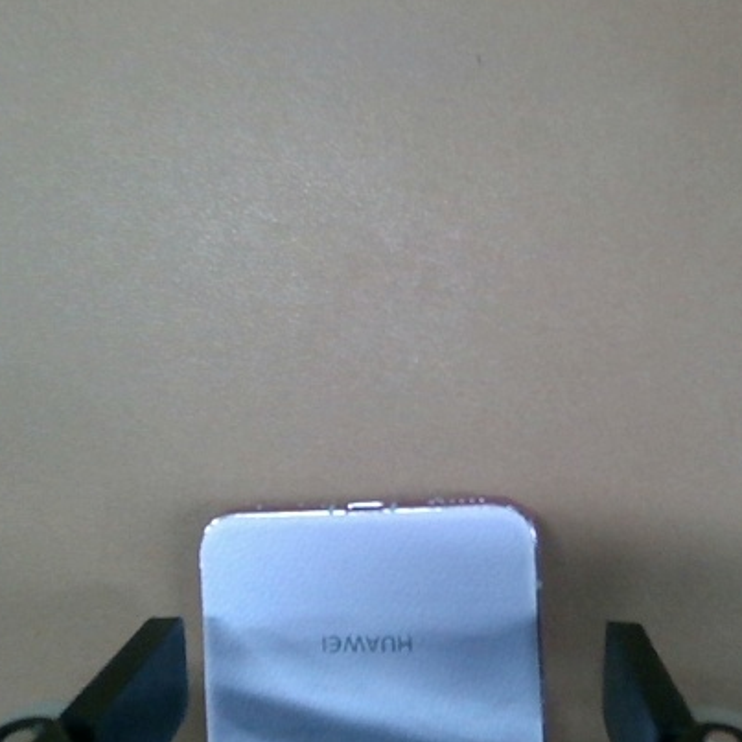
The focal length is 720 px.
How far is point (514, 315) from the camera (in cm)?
17.5
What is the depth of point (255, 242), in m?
0.176
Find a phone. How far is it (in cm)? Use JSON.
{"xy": [372, 626], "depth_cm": 15.4}
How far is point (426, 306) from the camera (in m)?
0.175
